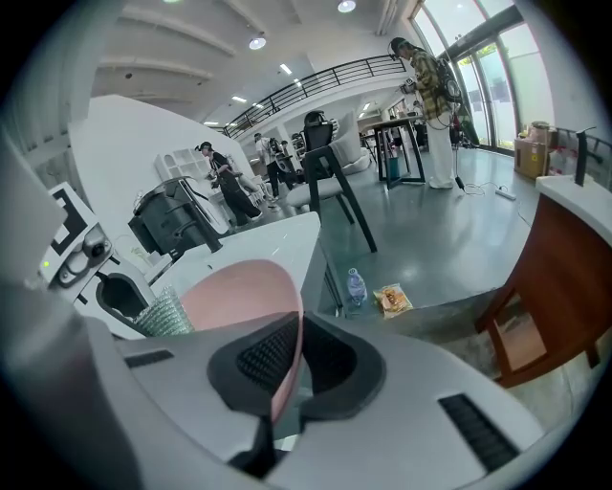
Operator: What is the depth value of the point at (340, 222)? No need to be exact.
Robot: 4 ft
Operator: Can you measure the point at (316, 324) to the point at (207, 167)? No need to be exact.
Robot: 12 ft
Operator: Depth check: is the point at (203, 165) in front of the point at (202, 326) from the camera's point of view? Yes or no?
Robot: no
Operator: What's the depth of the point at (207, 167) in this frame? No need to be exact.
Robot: 8 ft
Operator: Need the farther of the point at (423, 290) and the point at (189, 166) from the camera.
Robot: the point at (189, 166)
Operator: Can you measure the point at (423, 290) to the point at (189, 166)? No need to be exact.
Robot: 12 ft
